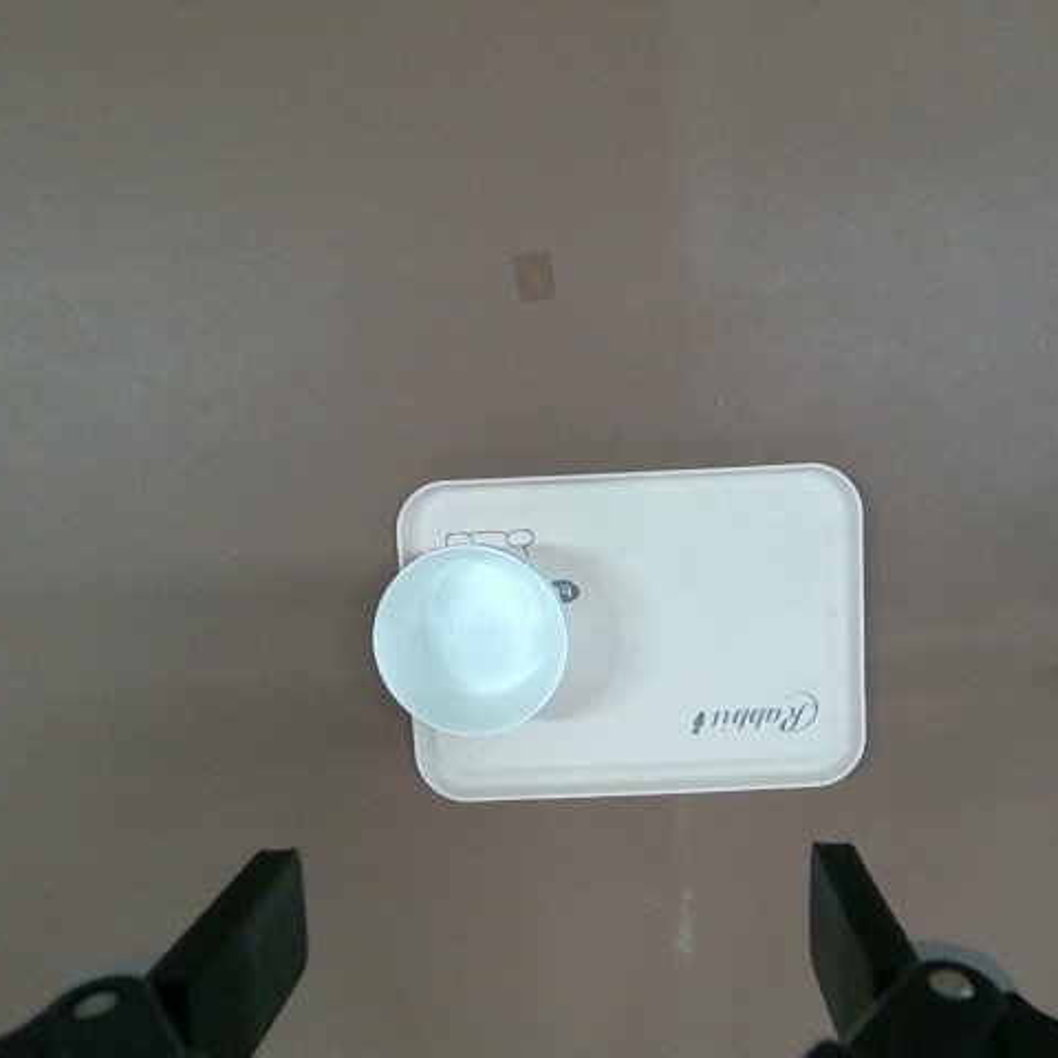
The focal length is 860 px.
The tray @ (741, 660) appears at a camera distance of 58 centimetres.
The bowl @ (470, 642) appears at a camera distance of 56 centimetres.
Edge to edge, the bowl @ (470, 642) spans 12 centimetres.
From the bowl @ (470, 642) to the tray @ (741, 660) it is 18 centimetres.
